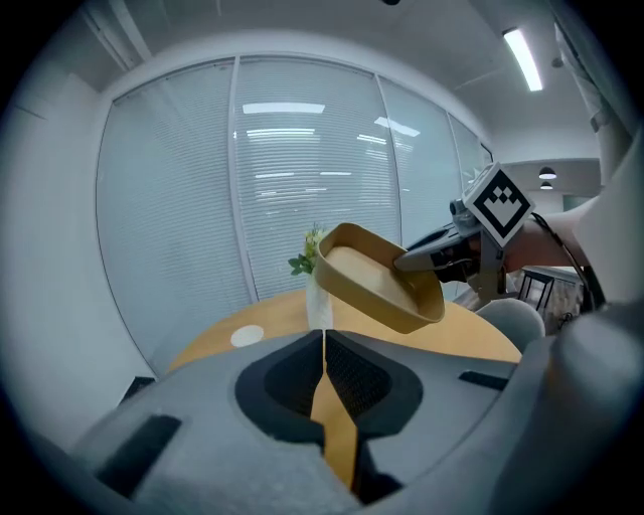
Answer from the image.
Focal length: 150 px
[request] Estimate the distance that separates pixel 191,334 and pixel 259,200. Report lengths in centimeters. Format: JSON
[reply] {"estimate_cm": 99.6}
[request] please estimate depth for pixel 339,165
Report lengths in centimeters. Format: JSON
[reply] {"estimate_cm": 87.6}
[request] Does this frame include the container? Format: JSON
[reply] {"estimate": true}
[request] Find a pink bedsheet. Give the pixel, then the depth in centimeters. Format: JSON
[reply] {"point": null, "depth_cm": null}
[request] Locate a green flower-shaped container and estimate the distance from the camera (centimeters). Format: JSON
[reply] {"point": null, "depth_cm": null}
